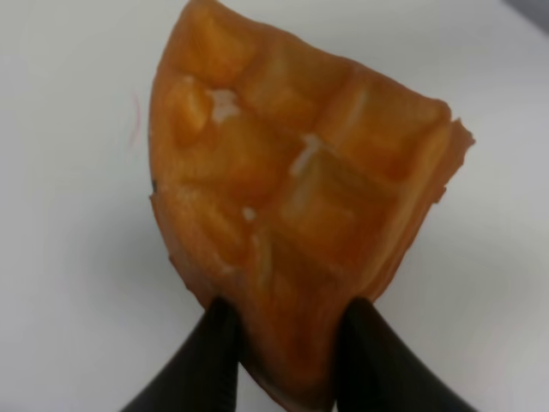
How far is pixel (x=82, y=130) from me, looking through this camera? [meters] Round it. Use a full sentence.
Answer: From the viewpoint of this photo, pixel (x=82, y=130) is 0.25 metres away.
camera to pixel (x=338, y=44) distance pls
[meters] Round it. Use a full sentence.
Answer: Pixel (x=338, y=44) is at a depth of 0.25 metres.
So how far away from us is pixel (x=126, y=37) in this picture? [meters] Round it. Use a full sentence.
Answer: The depth of pixel (x=126, y=37) is 0.27 metres.
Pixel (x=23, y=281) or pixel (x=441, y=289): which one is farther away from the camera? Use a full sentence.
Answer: In terms of distance to the camera, between pixel (x=23, y=281) and pixel (x=441, y=289) the larger belongs to pixel (x=23, y=281).
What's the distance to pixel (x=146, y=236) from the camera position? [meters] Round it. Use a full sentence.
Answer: Measured from the camera, pixel (x=146, y=236) is 0.22 metres away.
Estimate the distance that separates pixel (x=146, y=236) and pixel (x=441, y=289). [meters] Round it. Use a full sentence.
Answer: As the crow flies, pixel (x=146, y=236) to pixel (x=441, y=289) is 0.12 metres.
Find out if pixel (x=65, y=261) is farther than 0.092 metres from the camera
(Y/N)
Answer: Y
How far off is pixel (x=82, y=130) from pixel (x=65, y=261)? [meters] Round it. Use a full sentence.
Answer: The vector from pixel (x=65, y=261) to pixel (x=82, y=130) has a length of 0.07 metres.
